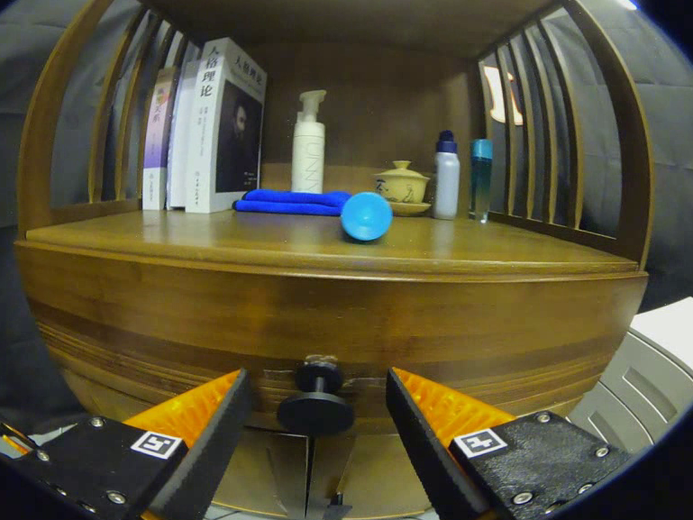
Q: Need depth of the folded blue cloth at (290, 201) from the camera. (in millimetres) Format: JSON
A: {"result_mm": 334}
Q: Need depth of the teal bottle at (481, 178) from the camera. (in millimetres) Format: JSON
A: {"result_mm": 395}
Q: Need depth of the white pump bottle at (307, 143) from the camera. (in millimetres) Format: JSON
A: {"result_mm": 361}
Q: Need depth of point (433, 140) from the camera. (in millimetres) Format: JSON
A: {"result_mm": 458}
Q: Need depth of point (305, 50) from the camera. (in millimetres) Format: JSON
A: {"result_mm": 403}
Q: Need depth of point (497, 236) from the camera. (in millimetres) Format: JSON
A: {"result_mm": 252}
